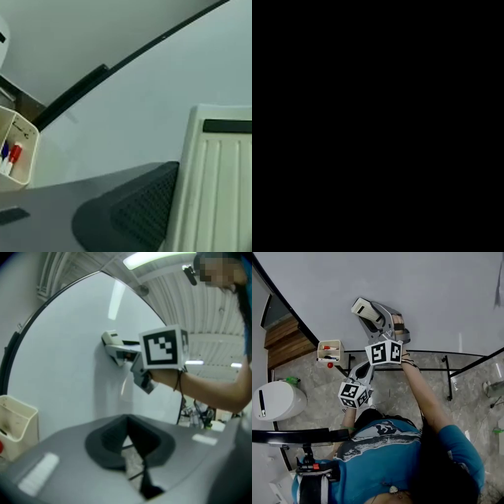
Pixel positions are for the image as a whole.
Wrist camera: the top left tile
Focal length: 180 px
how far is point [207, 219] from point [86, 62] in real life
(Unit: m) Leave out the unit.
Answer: 1.925
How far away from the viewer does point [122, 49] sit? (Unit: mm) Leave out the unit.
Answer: 1846
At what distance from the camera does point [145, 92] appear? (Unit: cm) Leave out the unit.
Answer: 21.5
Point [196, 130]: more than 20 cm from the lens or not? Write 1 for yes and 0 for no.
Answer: 0
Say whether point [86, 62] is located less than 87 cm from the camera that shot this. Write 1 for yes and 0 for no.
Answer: 0
